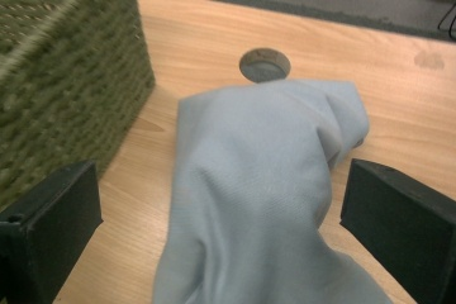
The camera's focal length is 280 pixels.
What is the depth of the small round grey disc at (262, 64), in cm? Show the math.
Actual size: about 4.9 cm
Opposite edges: (239, 69), (288, 60)
Size in the image = sqrt((288 - 239)^2 + (69 - 60)^2) = 50 px
Distance = focal length * actual size / size in the image = 280 * 4.9 / 50 = 27.4 cm
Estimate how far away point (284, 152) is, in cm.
12.2
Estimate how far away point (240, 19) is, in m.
0.307
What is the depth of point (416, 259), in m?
0.066
